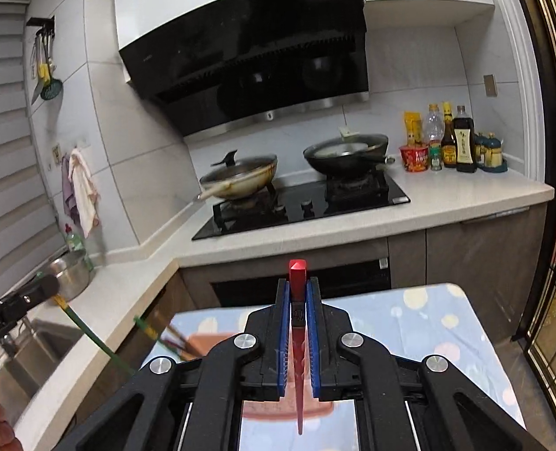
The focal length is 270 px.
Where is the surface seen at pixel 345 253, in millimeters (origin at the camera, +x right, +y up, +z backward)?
(194, -81, -772)

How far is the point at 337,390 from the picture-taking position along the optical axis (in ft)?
0.214

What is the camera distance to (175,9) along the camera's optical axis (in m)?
0.695

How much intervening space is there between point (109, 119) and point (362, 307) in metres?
0.976

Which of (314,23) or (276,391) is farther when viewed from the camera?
(314,23)

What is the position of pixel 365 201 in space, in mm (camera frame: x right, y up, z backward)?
(286, 79, -862)

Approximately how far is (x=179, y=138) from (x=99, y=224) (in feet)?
1.930

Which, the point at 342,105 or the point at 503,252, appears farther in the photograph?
the point at 342,105

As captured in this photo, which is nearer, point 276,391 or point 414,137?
point 276,391

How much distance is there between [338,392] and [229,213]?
102.6 cm

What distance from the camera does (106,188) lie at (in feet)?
2.685

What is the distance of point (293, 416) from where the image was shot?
0.332 metres

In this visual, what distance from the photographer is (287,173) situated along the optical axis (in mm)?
1295

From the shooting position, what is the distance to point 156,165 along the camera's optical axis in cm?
104.7

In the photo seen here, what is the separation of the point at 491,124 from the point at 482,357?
1.047 m

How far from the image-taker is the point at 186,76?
0.864m

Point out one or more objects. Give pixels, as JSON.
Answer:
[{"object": "red chopstick", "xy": [298, 365]}, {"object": "holder", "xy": [196, 343]}]

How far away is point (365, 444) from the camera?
46 millimetres
